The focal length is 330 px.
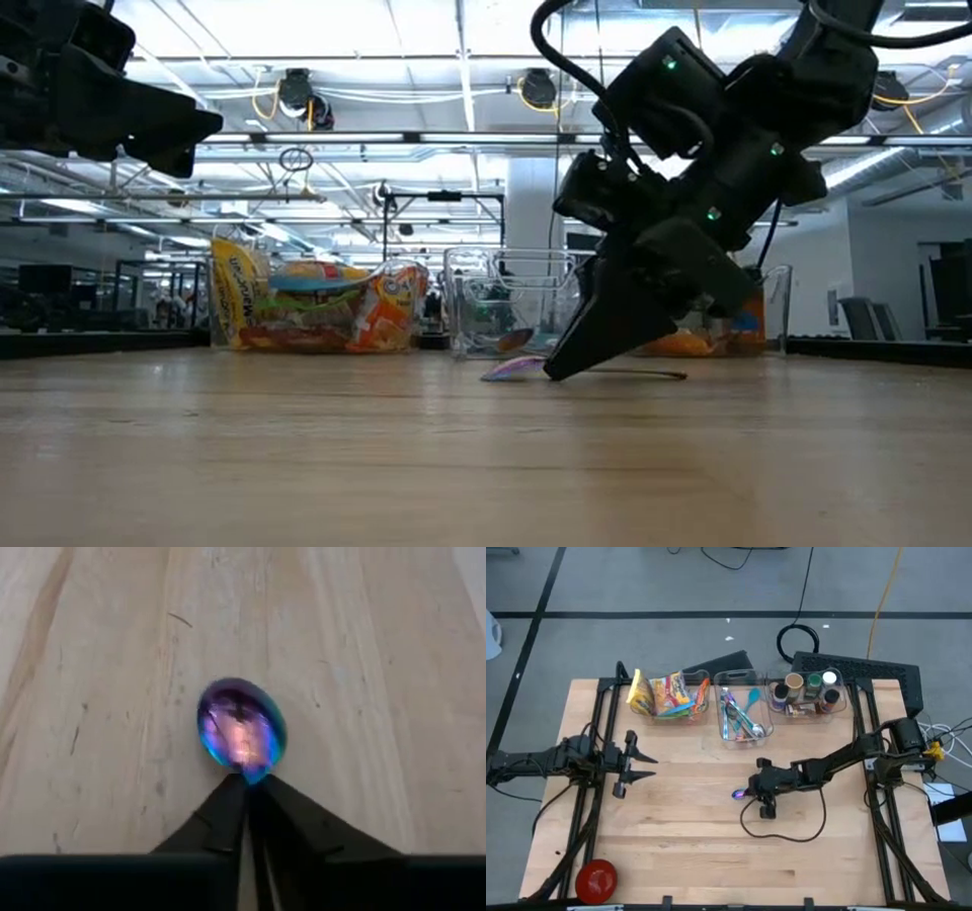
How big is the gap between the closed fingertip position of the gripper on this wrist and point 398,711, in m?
0.054

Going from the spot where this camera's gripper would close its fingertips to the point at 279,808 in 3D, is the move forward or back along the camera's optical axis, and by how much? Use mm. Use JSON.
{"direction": "back", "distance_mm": 27}

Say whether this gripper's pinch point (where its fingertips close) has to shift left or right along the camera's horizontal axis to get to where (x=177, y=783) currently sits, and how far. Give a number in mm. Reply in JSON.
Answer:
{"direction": "left", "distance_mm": 22}

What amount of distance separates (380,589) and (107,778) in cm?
12.1

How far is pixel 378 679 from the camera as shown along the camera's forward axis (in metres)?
0.115

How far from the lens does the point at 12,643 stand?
0.339 ft

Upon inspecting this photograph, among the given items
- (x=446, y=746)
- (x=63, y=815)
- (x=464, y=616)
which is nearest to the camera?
(x=63, y=815)

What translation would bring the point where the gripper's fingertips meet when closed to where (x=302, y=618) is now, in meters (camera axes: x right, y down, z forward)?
(0.019, -0.060, 0.012)

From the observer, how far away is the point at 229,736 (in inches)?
3.71

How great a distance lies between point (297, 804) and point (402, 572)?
0.109 metres

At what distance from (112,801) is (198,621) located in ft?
0.222

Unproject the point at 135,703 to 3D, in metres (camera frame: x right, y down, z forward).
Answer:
(-0.034, -0.008, 0.102)

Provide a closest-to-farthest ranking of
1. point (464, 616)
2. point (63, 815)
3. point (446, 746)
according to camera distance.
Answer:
point (63, 815), point (446, 746), point (464, 616)

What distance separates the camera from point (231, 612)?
0.390 ft

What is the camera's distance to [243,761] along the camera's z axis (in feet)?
0.307

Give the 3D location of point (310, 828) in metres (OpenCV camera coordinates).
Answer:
(0.014, 0.021, 0.069)

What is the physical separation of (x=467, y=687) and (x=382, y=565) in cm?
5.9

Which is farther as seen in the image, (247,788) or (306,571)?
(306,571)

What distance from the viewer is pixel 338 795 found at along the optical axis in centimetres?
9.9

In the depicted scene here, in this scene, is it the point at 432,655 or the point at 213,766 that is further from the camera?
the point at 432,655

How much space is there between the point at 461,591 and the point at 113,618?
0.439 ft

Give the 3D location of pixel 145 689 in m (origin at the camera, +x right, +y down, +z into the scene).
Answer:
(-0.032, -0.013, 0.104)

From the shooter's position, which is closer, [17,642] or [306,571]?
[17,642]

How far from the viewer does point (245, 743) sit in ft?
0.308

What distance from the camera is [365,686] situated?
113 mm

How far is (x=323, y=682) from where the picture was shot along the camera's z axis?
11.2cm

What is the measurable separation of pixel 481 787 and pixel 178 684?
0.100m
